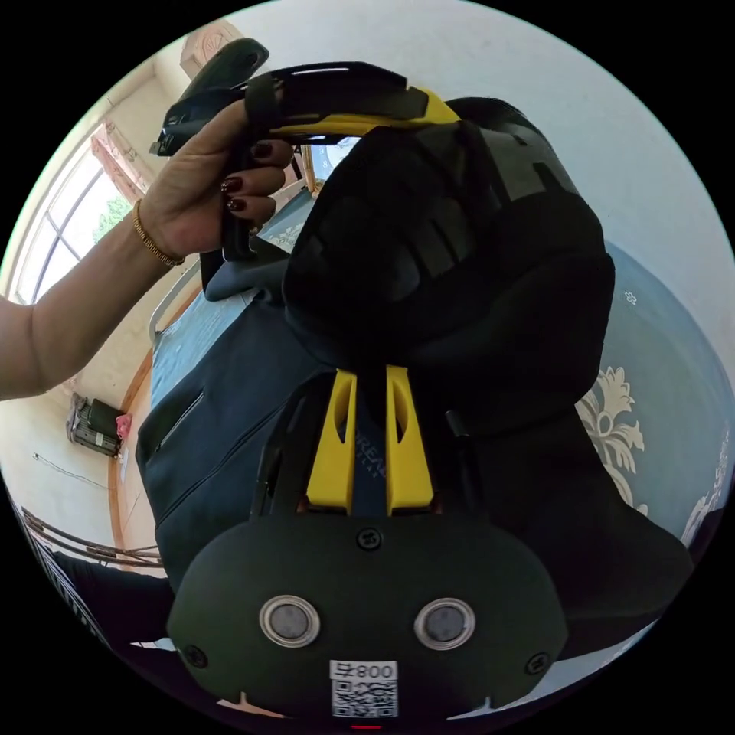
Estimate how far from the lens the spot at pixel [237, 480] is. about 18.4 centimetres
How far back from the lens is the spot at pixel [242, 437]? about 20.8 centimetres
How far back is the spot at pixel [238, 377] relative to the spot at pixel [413, 490], as seen by the camera? about 19.2 centimetres
